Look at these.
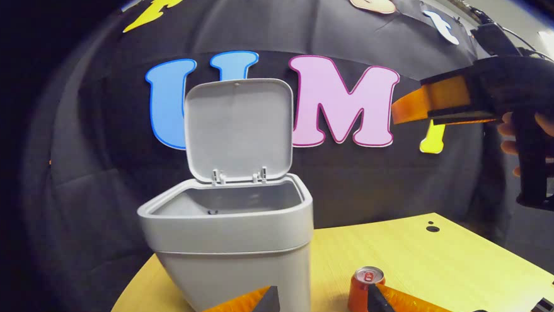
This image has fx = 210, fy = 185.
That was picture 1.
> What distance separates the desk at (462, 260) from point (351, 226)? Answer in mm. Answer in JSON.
{"value_mm": 433}
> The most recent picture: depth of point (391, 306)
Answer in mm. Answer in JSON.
{"value_mm": 67}
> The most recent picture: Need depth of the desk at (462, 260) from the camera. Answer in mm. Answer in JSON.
{"value_mm": 321}
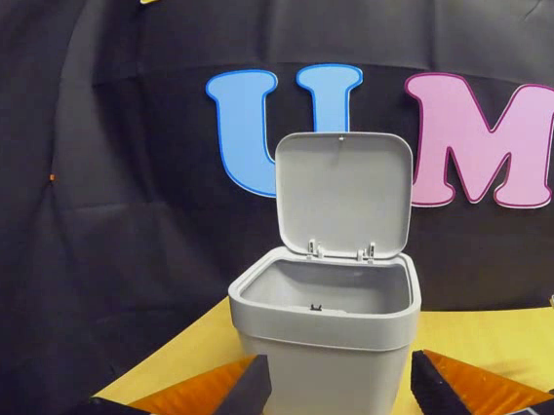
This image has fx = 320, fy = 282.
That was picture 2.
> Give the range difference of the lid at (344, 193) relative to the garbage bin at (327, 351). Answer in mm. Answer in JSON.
{"value_mm": 155}
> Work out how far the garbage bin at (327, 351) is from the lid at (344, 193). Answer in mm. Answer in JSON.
{"value_mm": 253}
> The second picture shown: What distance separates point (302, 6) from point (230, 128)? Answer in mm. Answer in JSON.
{"value_mm": 346}
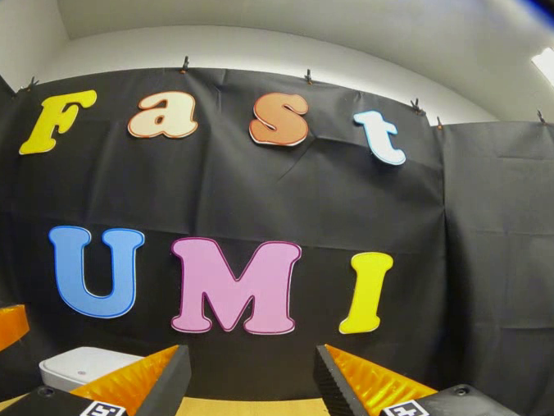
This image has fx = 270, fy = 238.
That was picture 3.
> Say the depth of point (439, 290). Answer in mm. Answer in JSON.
{"value_mm": 913}
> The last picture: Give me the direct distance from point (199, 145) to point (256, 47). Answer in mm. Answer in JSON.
{"value_mm": 1096}
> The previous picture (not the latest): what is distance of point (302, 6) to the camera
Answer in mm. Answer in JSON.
{"value_mm": 536}
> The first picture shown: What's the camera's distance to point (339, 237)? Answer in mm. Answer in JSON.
{"value_mm": 602}
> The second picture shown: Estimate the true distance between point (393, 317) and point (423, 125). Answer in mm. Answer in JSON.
{"value_mm": 455}
